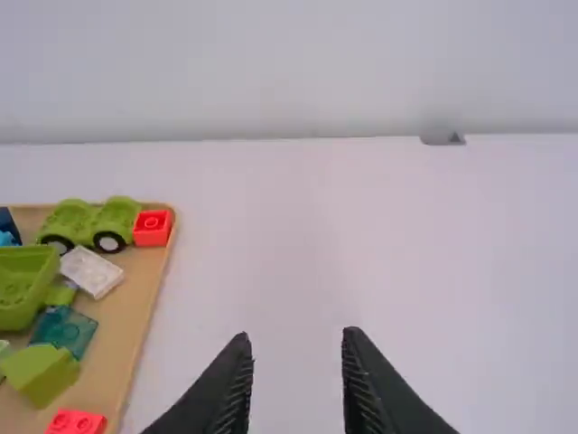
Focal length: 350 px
**Question:** Is the gripper opening of 0.017 m too narrow to fit around the red brick near (152, 227)? Answer in JSON.
**Answer:** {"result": true}

**Question:** The location of the green wheeled car near (88, 221): how do I move the red brick near (152, 227) there, using the camera's left/right, up/down and forward/back? [metres] Use signs: + is left and up and forward. Answer in JSON.
**Answer:** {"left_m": 0.06, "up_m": 0.01, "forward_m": 0.00}

